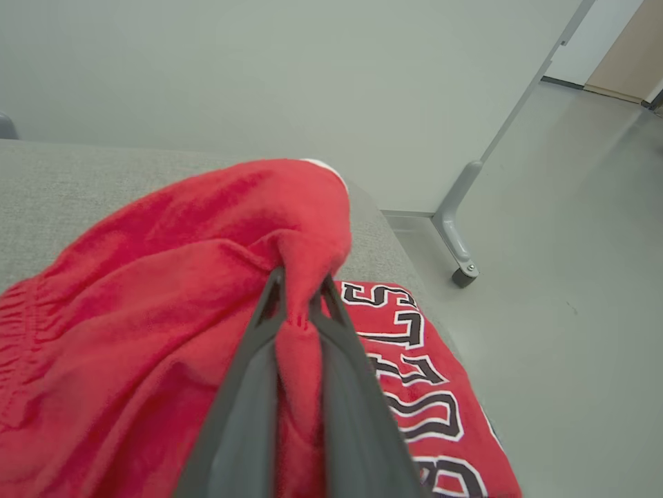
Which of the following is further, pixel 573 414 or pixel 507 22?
pixel 573 414

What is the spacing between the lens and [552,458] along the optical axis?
2.514 feet

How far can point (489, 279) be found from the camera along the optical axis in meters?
1.11

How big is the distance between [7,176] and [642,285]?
159.4 cm

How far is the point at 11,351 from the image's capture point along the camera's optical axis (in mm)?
108

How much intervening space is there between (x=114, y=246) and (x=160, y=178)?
19.7 centimetres

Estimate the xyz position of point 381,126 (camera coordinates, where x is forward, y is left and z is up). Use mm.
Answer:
(707, -101, 248)

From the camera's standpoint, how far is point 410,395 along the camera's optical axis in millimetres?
193

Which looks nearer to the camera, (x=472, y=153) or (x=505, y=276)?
(x=472, y=153)

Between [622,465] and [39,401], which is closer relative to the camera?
[39,401]

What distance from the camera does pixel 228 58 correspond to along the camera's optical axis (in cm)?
53.4

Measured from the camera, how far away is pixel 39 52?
17.52 inches

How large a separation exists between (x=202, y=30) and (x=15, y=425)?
0.57m

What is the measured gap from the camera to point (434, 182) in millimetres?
870

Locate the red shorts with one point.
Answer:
[150,326]

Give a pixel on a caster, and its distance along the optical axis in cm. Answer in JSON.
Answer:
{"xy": [464, 277], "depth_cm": 99.9}

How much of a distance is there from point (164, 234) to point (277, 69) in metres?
0.54

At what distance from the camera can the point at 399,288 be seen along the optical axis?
0.27 metres

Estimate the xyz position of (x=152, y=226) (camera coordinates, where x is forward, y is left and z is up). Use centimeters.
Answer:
(12.8, 7.1, 0.9)

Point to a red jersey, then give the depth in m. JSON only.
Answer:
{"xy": [431, 408], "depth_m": 0.189}
